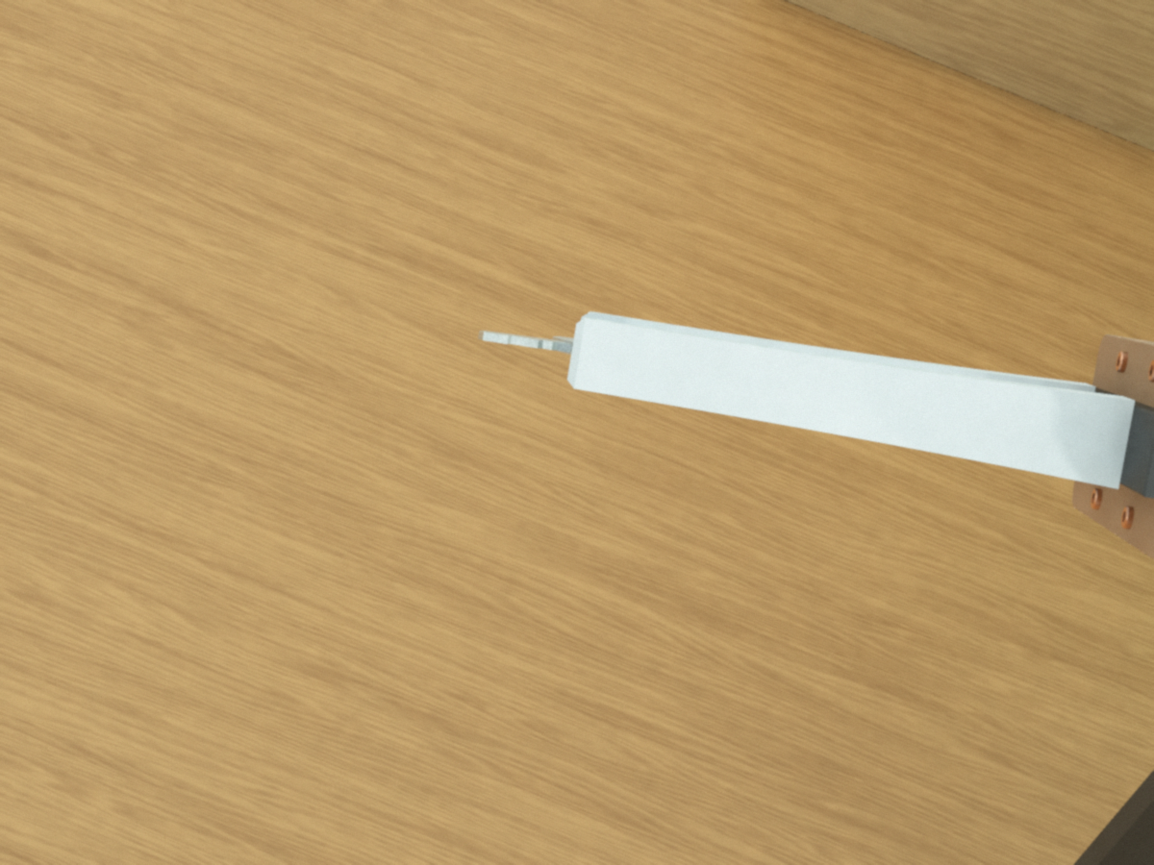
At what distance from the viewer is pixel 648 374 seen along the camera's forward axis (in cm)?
48.2

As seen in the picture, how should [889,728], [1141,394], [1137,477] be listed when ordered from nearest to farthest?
1. [1137,477]
2. [1141,394]
3. [889,728]

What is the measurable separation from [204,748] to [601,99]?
35.24 inches

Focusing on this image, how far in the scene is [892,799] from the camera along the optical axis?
182.8 centimetres

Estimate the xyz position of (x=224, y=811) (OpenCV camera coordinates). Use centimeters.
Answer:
(-25.8, 27.8, 165.8)

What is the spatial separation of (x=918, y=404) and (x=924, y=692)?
1467 millimetres

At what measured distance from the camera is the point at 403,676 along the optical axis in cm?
177.8

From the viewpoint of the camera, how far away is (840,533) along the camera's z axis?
6.569 ft

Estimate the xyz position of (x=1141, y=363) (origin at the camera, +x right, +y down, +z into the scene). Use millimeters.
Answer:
(125, -15, 501)

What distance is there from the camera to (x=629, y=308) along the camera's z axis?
2.117m

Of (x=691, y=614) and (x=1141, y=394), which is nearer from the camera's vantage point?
(x=1141, y=394)

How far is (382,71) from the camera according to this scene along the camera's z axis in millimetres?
2241

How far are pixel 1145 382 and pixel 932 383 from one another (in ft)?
0.170

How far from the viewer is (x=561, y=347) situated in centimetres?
49.6

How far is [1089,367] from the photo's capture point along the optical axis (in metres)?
2.237

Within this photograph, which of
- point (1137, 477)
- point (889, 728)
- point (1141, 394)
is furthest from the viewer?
point (889, 728)

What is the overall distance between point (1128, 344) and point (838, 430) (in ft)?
0.269

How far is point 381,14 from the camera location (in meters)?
2.297

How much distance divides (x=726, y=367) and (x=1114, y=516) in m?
0.096

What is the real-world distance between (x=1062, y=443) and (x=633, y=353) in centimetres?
9.2

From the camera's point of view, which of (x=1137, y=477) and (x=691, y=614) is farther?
(x=691, y=614)

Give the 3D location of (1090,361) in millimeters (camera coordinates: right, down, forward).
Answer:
(508, -70, 2243)

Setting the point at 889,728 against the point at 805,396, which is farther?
the point at 889,728
